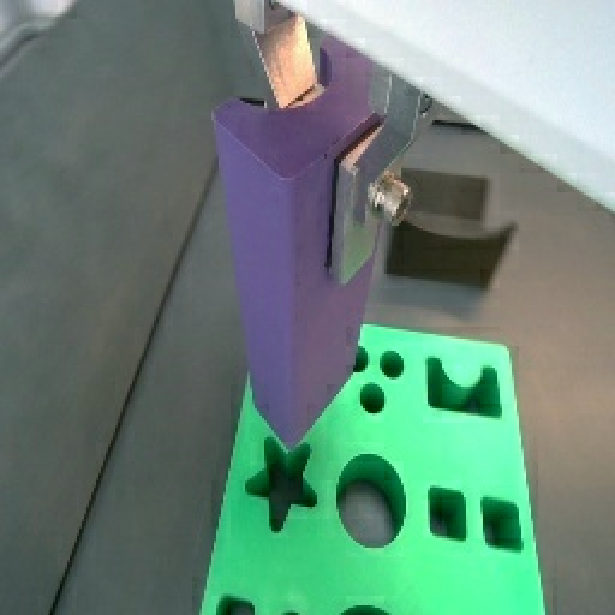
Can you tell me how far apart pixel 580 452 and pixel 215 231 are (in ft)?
1.412

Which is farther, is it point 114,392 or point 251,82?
point 251,82

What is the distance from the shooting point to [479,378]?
335mm

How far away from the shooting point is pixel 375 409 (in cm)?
34.6

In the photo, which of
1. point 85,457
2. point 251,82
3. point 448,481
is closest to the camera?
point 448,481

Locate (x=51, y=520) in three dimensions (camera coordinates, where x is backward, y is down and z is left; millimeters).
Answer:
(-309, 131, 206)

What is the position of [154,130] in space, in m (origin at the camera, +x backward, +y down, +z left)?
(-0.454, -0.163, 0.176)

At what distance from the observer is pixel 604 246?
45.0 cm

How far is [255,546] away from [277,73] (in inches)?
9.55

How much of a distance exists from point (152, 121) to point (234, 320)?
8.28 inches

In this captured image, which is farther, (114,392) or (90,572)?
(114,392)

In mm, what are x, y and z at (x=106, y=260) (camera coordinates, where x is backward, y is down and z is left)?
(-384, -38, 198)

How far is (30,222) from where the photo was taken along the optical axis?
330 millimetres

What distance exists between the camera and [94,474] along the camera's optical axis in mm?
344

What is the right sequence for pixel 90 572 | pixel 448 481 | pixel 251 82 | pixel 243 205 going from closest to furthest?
pixel 243 205, pixel 448 481, pixel 90 572, pixel 251 82

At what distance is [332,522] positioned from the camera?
0.919ft

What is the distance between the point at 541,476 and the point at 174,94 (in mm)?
523

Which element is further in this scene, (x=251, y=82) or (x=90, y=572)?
(x=251, y=82)

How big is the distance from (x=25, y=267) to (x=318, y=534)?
0.977 ft

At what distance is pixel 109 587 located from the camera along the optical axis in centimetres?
31.0

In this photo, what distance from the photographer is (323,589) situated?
0.857ft

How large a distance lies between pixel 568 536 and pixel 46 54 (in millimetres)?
578

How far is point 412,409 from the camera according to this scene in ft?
1.041
